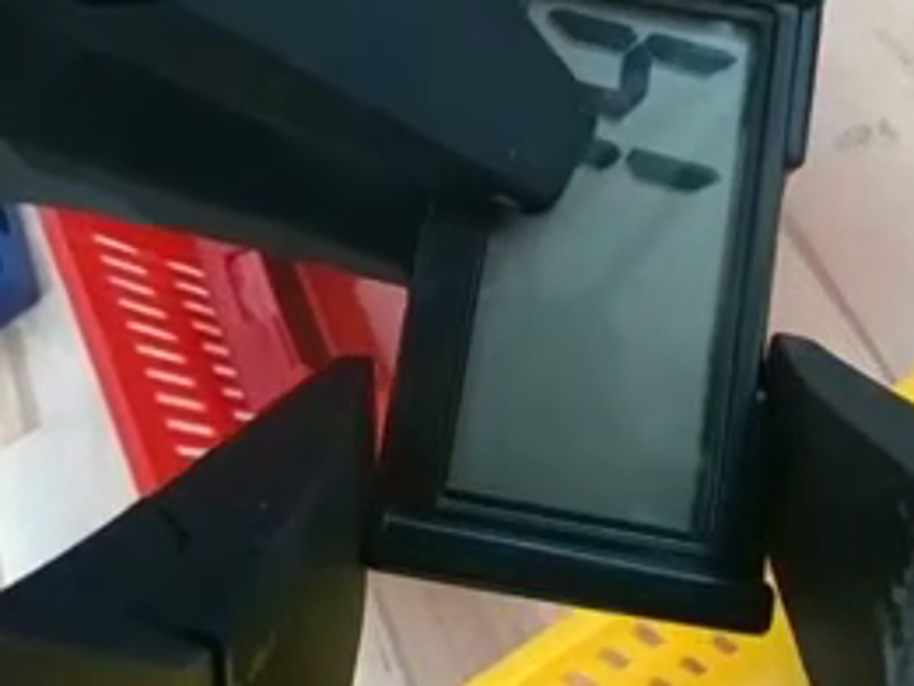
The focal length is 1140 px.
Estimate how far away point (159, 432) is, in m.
0.233
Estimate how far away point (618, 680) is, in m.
0.199
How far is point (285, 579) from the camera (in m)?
0.070
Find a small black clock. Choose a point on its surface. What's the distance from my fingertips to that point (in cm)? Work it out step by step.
Where the fingertips would meet: pixel (575, 391), depth: about 11.0 cm
Small black clock: pixel (576, 474), depth: about 9.8 cm
Forward = object depth - fingertip depth = 9.8 - 11.0 = -1.2 cm
Right of the fingertips: about -0.1 cm
Down from the fingertips: about 0.5 cm
Total distance = sqrt(forward^2 + right^2 + down^2) = sqrt((-1.2)^2 + (-0.1)^2 + 0.5^2) = 1.3 cm
